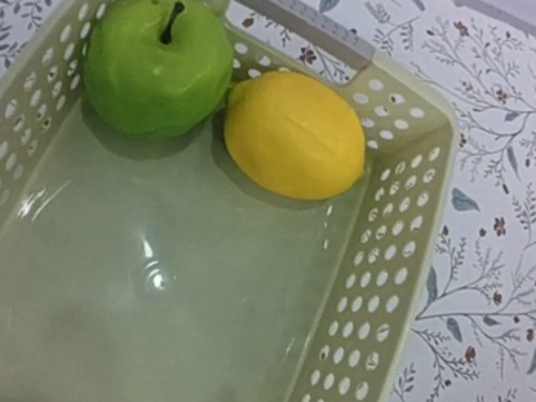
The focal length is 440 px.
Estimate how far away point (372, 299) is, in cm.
22.3
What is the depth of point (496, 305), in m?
0.318
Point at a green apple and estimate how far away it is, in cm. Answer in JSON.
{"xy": [159, 56], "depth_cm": 19.3}
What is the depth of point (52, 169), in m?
0.229
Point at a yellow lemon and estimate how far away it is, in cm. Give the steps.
Pixel: (293, 135)
Edge pixels: (225, 135), (363, 135)
Span in the image = 363 - 225 = 138 px
Real span: about 7.6 cm
Depth = focal length * real span / span in the image = 440 * 7.6 / 138 = 24.2 cm
